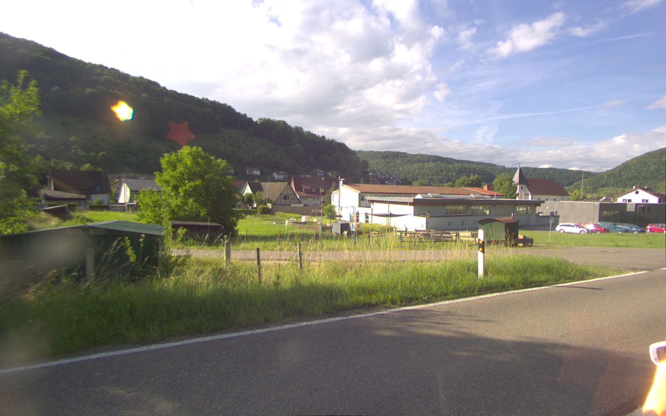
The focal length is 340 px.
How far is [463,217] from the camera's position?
2254 inches

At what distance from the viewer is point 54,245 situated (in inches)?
245

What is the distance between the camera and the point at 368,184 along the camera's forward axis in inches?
3015

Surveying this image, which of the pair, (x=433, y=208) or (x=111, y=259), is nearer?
(x=111, y=259)

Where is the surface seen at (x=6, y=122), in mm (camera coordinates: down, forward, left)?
(-1496, 6056, 5830)

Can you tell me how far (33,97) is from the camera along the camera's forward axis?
5.70 meters

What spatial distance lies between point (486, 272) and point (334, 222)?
33787mm

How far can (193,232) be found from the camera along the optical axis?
75.2ft

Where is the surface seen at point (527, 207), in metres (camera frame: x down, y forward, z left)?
(-0.55, 67.33, -37.89)

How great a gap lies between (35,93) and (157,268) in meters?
3.94

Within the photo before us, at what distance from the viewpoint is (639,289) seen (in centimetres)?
678

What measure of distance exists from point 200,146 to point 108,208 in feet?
153

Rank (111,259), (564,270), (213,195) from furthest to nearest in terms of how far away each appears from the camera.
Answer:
(213,195), (564,270), (111,259)

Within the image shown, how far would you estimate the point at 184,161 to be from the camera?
3422 centimetres

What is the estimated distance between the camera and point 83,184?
74357 millimetres

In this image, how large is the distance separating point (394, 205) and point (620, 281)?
169 ft

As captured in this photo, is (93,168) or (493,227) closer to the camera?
(493,227)

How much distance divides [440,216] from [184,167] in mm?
37914

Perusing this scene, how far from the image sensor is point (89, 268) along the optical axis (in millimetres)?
5786

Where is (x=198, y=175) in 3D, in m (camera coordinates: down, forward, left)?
(-3.34, 33.60, 13.43)

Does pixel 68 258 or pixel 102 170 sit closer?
pixel 68 258

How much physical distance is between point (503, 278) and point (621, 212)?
90744 millimetres

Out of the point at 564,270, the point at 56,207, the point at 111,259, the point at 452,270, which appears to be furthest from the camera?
the point at 56,207
